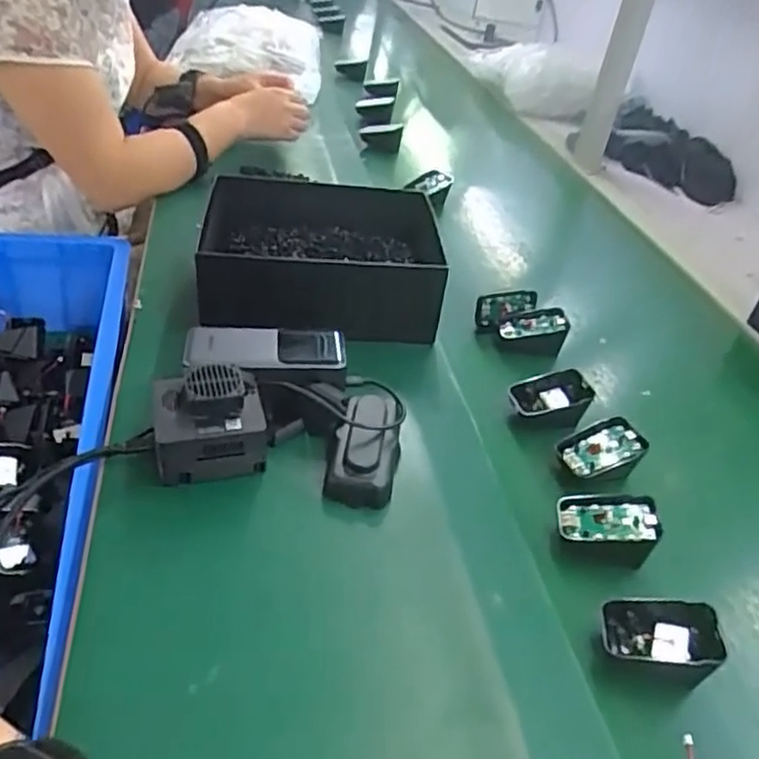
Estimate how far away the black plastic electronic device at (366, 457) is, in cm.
52.8
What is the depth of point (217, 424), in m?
0.470
